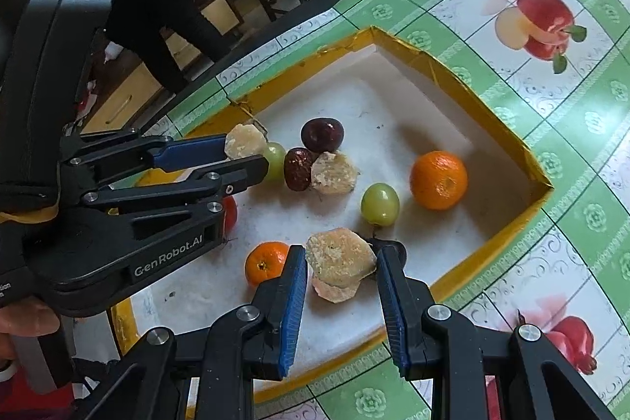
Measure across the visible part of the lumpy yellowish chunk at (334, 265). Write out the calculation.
Real span ≈ 2.6 cm
Opposite edges: (311, 269), (376, 259)
Span in pixels = √((376 − 311)² + (269 − 259)²) = 66 px
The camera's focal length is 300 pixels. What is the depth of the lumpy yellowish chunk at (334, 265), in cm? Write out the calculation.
Distance from the camera = focal length × real span ÷ span in pixels = 300 × 2.6 ÷ 66 = 11.8 cm
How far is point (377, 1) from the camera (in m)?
0.26
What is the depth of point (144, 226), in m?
0.10
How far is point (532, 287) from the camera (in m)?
0.15
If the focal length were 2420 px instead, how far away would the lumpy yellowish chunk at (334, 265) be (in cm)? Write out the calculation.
Distance from the camera = focal length × real span ÷ span in pixels = 2420 × 2.6 ÷ 66 = 95.3 cm
